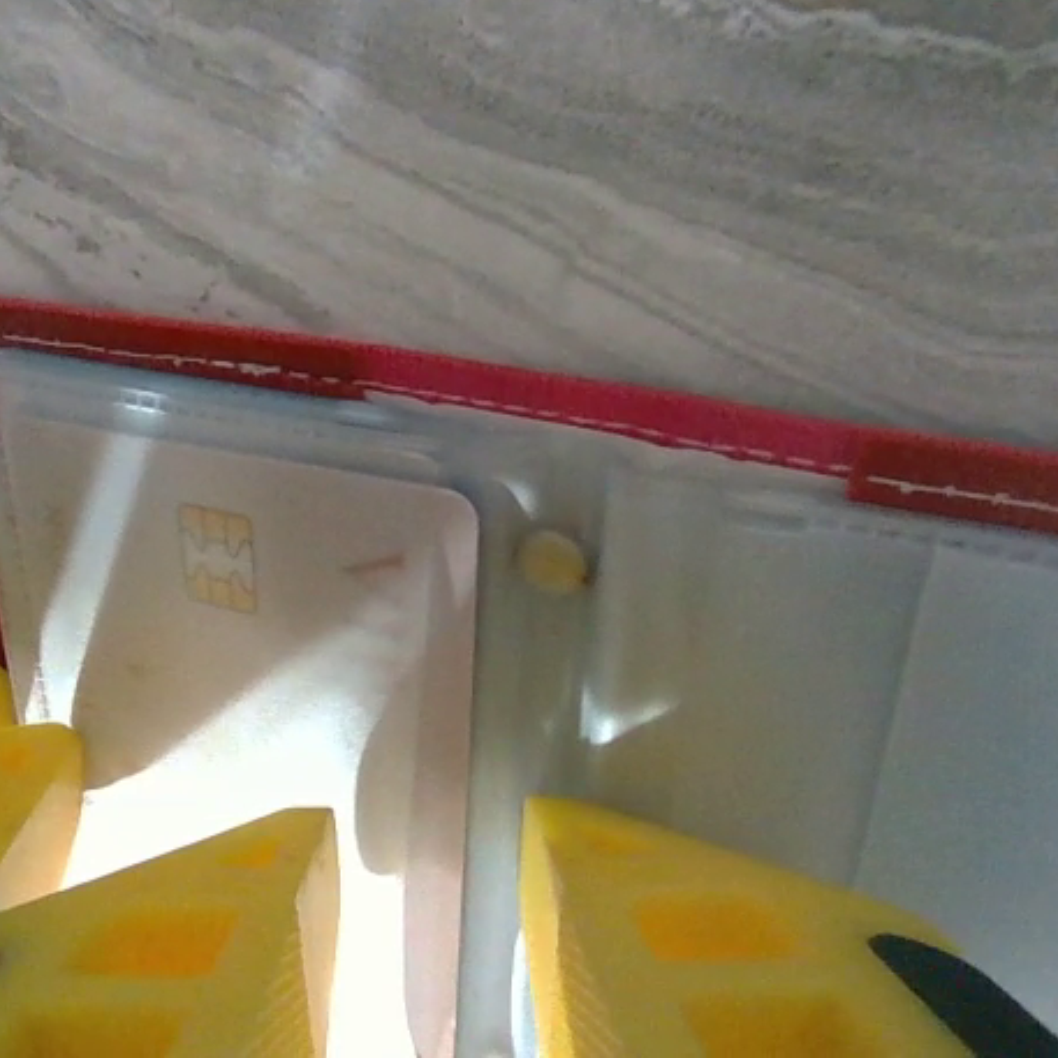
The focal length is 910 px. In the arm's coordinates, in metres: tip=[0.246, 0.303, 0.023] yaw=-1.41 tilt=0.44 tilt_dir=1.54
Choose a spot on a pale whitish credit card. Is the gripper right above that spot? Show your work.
Pale whitish credit card: at (251, 623)
Going straight down, the gripper lands at: (438, 836)
Error right in the image ≈ -0.020 m
Error up in the image ≈ 0.021 m
Image right, in the arm's axes = (cos(yaw), sin(yaw)) = (cos(-1.41), sin(-1.41)) = (0.160, -0.987)
Image up, in the arm's axes = (-sin(yaw), cos(yaw)) = (0.987, 0.160)
Move = error right × image right + error up × image up = -0.020 × (0.160, -0.987) + 0.021 × (0.987, 0.160) = (0.018, 0.023) m
Target = tip + move = (0.246, 0.303) + (0.018, 0.023) = (0.264, 0.326) m
Distance to move = √(0.018² + 0.023²) = 0.029 m
Lined up (within 0.02 m)? 0.029 ≥ 0.02, so no
